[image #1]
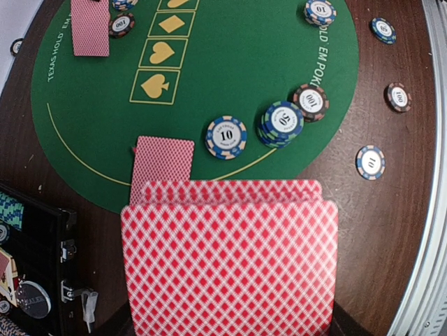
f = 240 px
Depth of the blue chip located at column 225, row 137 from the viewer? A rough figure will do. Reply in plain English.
The camera is 232mm from the blue chip located at column 225, row 137.
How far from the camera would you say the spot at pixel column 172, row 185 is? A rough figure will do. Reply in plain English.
Approximately 75mm.
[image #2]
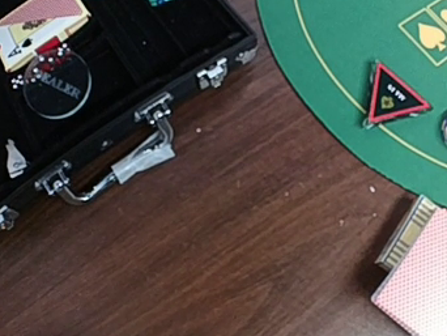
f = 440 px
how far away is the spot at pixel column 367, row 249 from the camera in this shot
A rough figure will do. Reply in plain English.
334mm or so.
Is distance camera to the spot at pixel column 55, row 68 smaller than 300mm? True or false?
False.
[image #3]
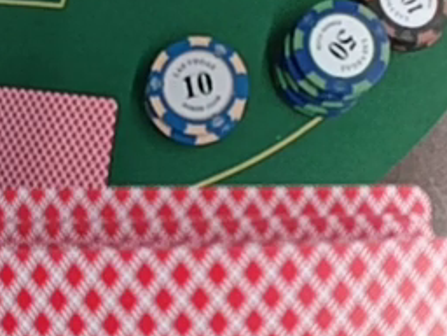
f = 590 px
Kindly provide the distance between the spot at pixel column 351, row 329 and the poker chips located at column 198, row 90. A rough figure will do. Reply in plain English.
roughly 179mm
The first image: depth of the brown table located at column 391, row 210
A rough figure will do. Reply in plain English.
237mm, roughly.
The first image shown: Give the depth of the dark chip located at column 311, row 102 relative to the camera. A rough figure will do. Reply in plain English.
Maybe 233mm.
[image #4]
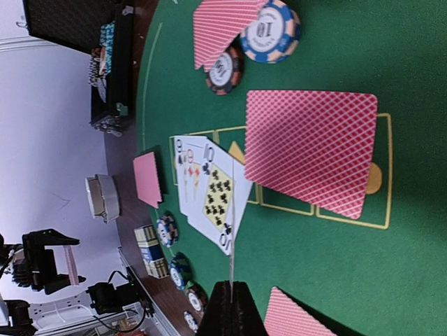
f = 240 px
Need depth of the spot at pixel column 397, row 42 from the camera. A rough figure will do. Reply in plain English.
The depth is 77mm.
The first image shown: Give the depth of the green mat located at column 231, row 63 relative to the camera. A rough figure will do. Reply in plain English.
Roughly 248mm.
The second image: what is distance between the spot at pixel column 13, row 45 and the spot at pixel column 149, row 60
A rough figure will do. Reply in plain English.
My estimate is 136mm.
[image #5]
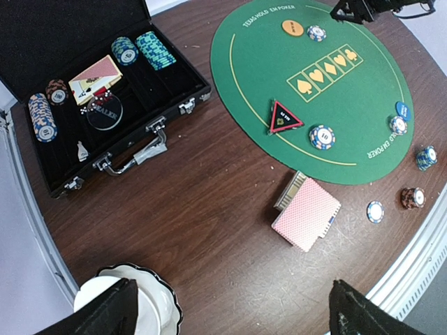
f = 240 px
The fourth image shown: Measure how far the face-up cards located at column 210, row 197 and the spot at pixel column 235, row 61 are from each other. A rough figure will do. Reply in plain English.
Around 118mm.
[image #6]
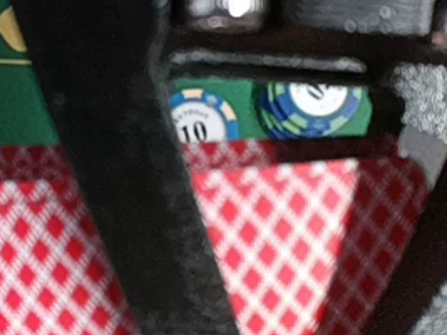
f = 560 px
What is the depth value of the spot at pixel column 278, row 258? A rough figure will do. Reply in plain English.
The spot at pixel column 278, row 258 sits about 59mm away.
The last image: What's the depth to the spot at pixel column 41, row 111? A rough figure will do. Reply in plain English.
That's 267mm.
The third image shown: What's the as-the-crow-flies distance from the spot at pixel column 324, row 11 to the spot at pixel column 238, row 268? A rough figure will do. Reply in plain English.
That's roughly 189mm.
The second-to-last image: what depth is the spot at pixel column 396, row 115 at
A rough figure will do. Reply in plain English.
Somewhere near 420mm.
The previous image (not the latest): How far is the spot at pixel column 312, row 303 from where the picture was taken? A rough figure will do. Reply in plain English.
Roughly 323mm from the viewpoint.
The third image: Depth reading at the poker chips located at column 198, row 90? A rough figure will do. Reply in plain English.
It's about 233mm away.
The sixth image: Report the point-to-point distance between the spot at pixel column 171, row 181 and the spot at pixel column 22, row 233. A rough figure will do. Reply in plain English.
Approximately 24mm.
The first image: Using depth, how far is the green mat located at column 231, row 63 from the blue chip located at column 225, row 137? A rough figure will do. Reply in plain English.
It comes to 91mm.
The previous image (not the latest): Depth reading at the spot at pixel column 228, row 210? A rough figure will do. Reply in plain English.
Depth: 343mm.
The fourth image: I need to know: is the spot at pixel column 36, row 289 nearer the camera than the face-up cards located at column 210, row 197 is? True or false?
False.
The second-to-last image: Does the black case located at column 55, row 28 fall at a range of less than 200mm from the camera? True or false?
False.
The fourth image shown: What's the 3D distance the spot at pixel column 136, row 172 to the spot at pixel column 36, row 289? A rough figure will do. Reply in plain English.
I get 283mm.
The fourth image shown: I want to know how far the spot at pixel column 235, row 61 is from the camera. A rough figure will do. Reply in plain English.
Close to 153mm.
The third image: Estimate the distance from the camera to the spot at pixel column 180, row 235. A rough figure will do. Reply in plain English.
The camera is 74mm from the spot at pixel column 180, row 235.
